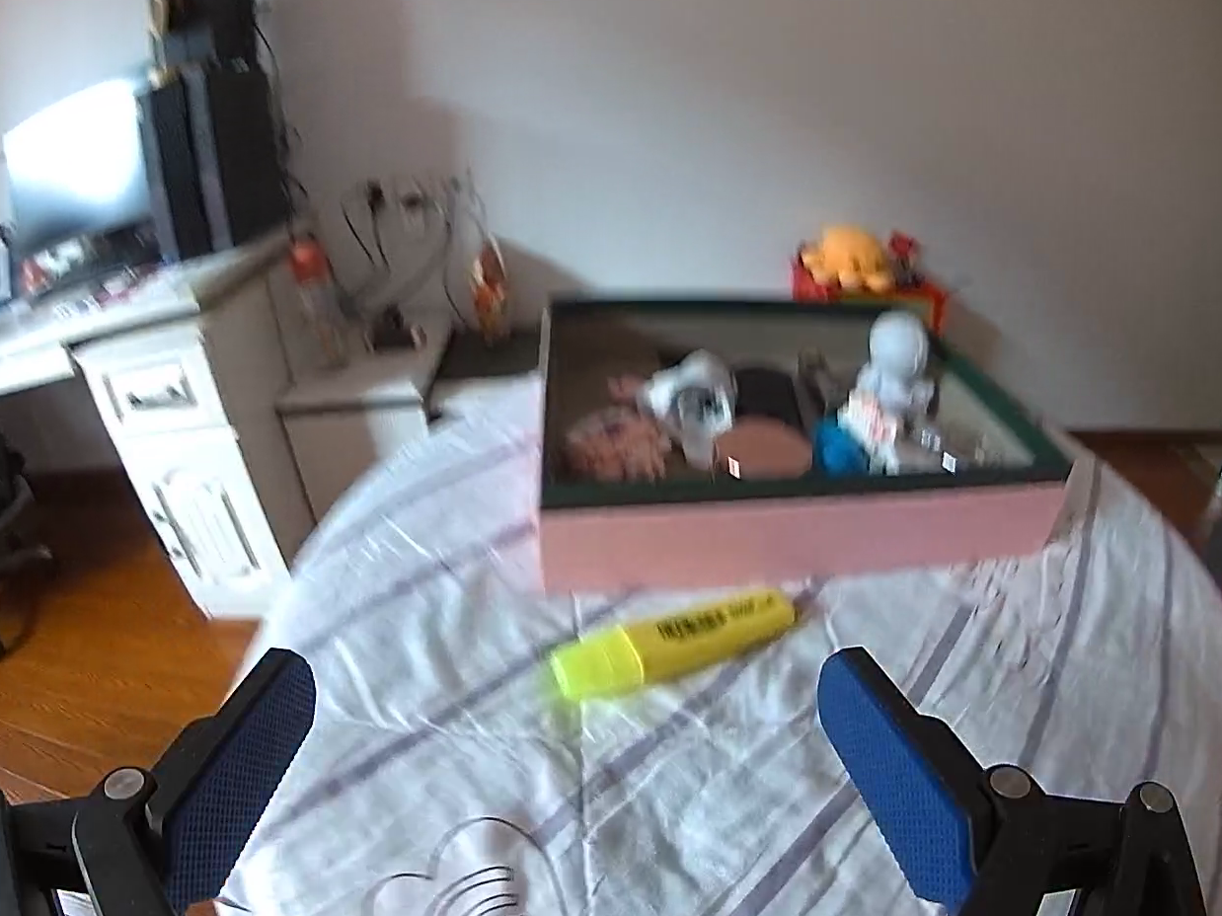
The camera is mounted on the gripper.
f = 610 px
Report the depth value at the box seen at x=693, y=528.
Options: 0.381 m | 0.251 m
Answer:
0.251 m
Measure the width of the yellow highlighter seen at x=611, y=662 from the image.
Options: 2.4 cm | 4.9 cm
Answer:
2.4 cm
